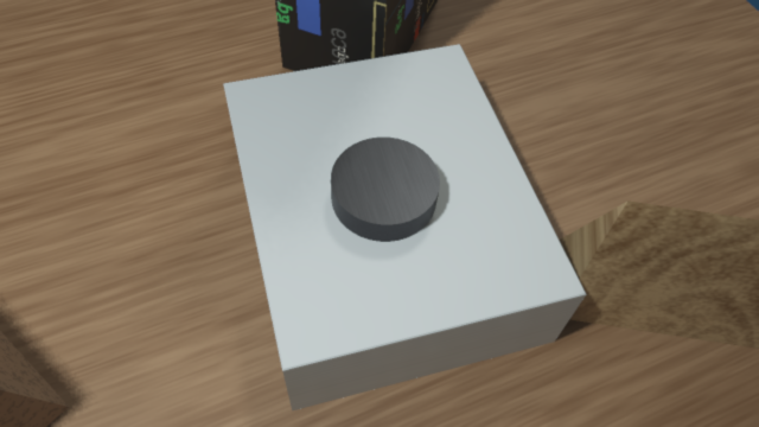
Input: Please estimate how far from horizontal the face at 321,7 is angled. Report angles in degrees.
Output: 90°
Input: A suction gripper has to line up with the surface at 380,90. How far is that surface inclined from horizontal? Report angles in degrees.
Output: 0°
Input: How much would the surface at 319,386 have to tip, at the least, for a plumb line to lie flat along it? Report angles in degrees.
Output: 0°
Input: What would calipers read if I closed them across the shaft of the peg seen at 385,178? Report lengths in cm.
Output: 4.2 cm
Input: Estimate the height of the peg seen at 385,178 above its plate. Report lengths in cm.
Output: 1.2 cm
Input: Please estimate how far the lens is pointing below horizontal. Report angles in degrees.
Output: 56°
